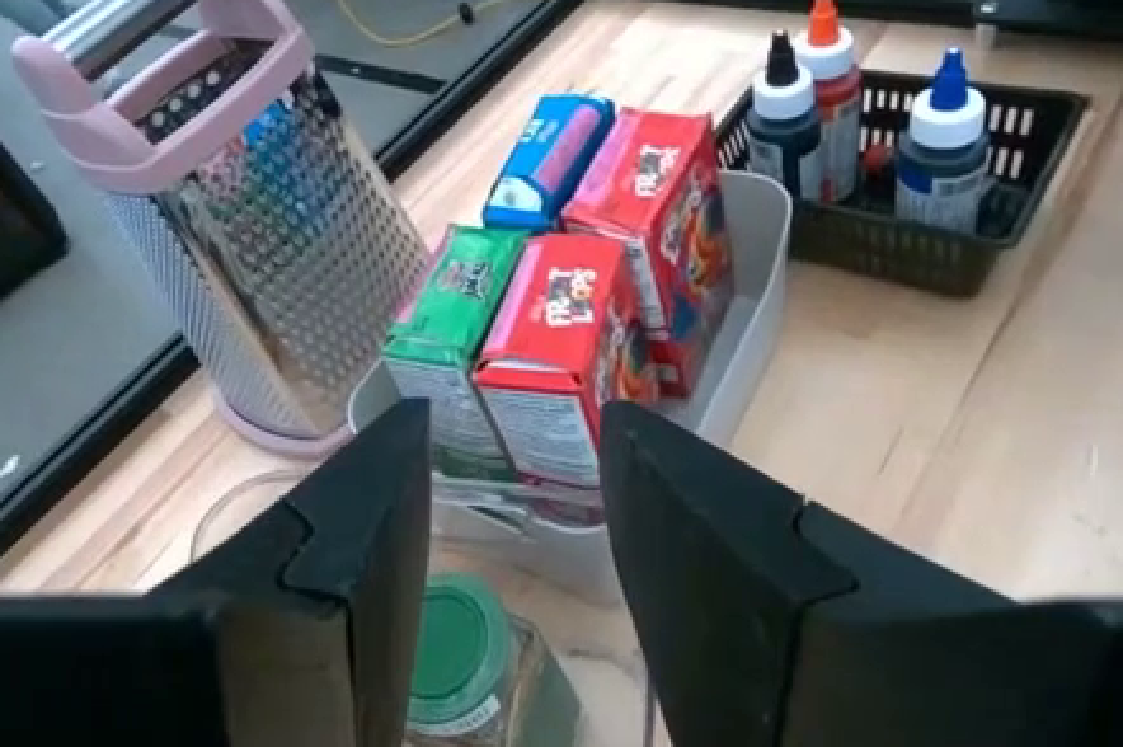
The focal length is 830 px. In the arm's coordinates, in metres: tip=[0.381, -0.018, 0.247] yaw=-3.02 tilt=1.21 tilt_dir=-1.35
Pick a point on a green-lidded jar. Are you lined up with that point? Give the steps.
Green-lidded jar: pixel (463, 646)
Going straight down, the gripper lands: below the picture
Gap right in the picture ≈ -0.042 m
Gap up in the picture ≈ 0.044 m
Picture right, in the arm's axes = (cos(yaw), sin(yaw)) = (cos(-3.02), sin(-3.02)) = (-0.993, -0.121)
Picture up, in the arm's axes = (-sin(yaw), cos(yaw)) = (0.121, -0.993)
Move = gap right × picture right + gap up × picture up = -0.042 × (-0.993, -0.121) + 0.044 × (0.121, -0.993) = (0.047, -0.039) m
New position = tip + move = (0.381, -0.018) + (0.047, -0.039) = (0.428, -0.057) m
Length of the move = √(0.047² + (-0.039)²) = 0.061 m
Lined up (within 0.02 m)? 0.061 ≥ 0.02, so no
